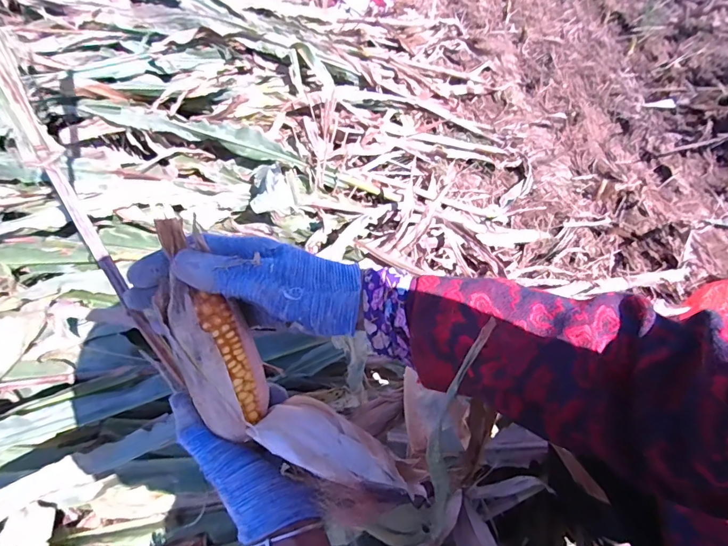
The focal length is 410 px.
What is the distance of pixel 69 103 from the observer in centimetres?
126.4

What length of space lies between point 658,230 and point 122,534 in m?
1.327

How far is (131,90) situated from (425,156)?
0.899 meters

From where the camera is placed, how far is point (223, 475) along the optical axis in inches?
12.34

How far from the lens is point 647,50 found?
1.684m

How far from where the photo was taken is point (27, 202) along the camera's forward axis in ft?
3.216

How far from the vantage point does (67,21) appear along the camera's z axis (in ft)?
4.859

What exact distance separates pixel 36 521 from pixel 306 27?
165.6 cm

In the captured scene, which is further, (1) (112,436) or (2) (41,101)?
(2) (41,101)

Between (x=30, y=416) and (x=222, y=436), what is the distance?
1.731ft

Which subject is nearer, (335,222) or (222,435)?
(222,435)

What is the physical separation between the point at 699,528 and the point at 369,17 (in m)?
1.843

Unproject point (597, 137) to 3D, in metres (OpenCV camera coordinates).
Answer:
(0.797, -0.460, 1.314)

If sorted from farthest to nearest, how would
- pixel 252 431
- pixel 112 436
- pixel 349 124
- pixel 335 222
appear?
pixel 349 124
pixel 335 222
pixel 112 436
pixel 252 431

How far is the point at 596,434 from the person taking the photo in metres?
0.257

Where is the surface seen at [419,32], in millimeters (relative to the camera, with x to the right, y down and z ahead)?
(230, -969, 1630)

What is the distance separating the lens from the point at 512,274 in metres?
0.875

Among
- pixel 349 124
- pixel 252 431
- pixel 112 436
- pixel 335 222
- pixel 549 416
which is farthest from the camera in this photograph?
pixel 349 124

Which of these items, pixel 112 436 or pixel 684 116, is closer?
pixel 112 436

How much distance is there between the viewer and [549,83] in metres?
1.522

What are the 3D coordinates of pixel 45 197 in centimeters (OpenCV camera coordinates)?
(-70.4, -16.9, 99.3)

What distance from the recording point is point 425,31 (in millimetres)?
1622

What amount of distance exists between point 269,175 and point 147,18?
3.369ft
